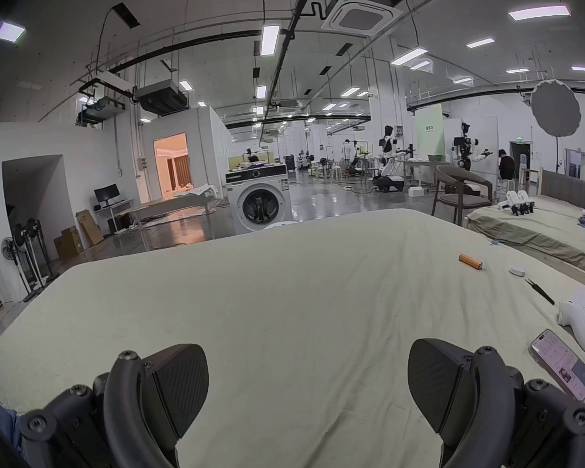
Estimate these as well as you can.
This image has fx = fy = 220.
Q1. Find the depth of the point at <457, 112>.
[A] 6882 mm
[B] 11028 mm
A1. A

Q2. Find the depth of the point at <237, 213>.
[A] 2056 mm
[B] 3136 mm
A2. A

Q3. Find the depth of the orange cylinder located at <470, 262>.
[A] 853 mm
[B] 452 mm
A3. B

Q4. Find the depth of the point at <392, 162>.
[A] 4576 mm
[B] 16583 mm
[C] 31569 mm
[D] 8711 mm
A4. A

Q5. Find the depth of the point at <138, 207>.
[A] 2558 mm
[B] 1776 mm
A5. B

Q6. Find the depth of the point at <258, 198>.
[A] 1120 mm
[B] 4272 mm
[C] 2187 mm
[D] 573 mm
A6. C

